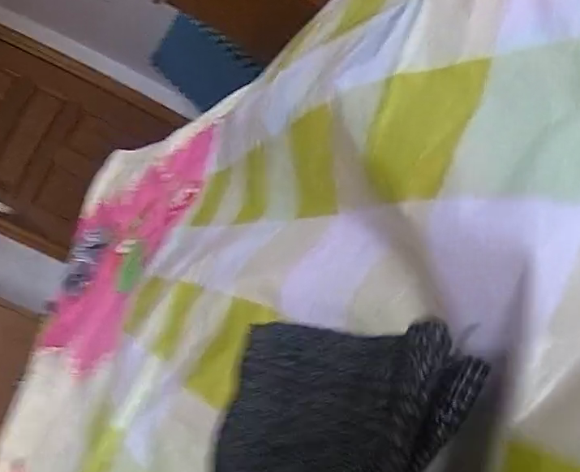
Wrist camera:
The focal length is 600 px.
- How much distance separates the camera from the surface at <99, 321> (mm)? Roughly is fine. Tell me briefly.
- 674 mm, roughly.
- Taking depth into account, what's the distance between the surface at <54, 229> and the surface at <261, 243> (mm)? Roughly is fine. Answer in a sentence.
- They're about 2483 mm apart.
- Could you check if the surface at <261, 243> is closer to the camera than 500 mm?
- Yes.
